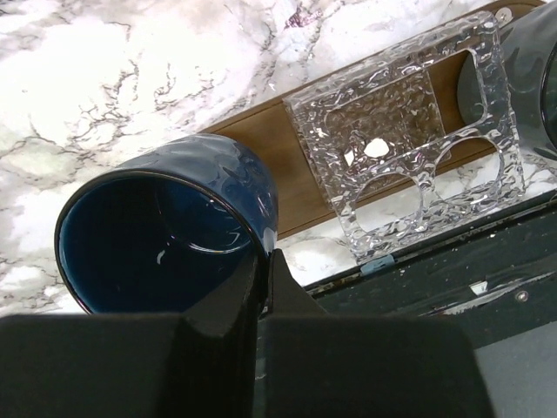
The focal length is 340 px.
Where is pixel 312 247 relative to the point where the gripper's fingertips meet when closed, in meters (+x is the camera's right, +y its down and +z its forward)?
(0.034, 0.012, 0.158)

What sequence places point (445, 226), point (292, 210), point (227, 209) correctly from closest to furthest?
point (227, 209), point (445, 226), point (292, 210)

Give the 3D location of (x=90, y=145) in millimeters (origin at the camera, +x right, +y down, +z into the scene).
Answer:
(-151, -53, 268)

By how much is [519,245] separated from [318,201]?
8.16 inches

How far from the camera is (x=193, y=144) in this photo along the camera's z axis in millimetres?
163

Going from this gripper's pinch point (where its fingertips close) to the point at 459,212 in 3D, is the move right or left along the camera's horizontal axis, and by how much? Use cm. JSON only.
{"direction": "right", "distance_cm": 10.5}

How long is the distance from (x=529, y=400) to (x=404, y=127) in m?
0.36

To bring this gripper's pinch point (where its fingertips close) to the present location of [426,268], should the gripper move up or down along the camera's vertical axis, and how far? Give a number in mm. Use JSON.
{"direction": "down", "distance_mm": 34}

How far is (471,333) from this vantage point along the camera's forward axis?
346mm

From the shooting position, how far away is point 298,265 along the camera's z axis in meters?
0.31

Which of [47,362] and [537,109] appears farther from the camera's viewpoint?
[537,109]

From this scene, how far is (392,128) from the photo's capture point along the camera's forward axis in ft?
0.81

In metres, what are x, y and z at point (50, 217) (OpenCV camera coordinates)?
(-0.194, 0.003, 0.285)

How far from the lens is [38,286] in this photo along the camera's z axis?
1.002 ft

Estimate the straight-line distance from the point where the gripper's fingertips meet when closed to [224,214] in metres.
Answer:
0.07

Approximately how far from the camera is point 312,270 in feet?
1.03

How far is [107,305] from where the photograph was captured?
0.494ft

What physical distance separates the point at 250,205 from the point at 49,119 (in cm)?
21.6

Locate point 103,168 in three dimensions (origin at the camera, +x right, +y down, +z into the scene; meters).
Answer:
(-0.144, -0.036, 0.274)

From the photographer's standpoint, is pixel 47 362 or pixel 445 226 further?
pixel 445 226

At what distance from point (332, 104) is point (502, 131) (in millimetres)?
90

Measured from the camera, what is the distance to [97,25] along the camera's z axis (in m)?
0.24

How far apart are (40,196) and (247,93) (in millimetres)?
191

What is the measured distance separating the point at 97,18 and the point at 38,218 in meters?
0.17

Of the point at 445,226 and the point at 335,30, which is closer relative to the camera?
the point at 445,226

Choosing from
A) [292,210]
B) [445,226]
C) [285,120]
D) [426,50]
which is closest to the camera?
[426,50]

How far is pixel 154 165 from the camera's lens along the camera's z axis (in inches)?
4.85
